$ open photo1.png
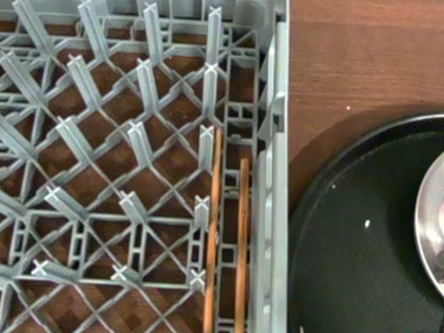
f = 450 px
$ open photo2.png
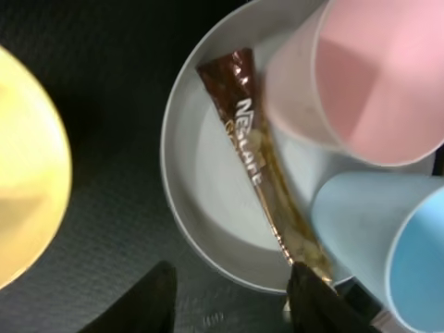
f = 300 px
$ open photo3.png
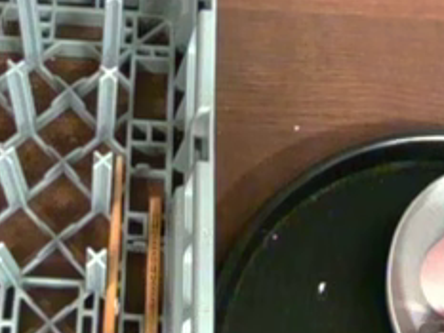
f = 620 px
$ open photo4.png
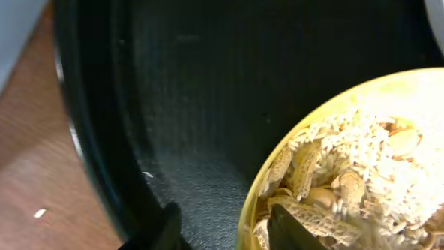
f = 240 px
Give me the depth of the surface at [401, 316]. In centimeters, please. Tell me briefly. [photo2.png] It's roughly 13.3 centimeters from the lens.
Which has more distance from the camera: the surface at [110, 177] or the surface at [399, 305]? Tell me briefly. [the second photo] The surface at [110, 177] is further away.
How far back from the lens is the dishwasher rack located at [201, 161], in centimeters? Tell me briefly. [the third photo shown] It's 33.3 centimeters away.
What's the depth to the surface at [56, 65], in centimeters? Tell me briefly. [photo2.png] Somewhere near 16.7 centimeters.
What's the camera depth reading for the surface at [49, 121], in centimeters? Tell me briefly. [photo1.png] Roughly 42.3 centimeters.
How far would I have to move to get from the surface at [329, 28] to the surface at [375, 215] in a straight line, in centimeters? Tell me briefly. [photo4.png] I get 8.8 centimeters.
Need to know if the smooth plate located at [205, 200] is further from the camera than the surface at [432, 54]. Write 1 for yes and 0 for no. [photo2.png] 1
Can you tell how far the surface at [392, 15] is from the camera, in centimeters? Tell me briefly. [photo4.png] 11.8 centimeters or so.
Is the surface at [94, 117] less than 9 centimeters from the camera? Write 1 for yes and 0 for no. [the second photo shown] 0
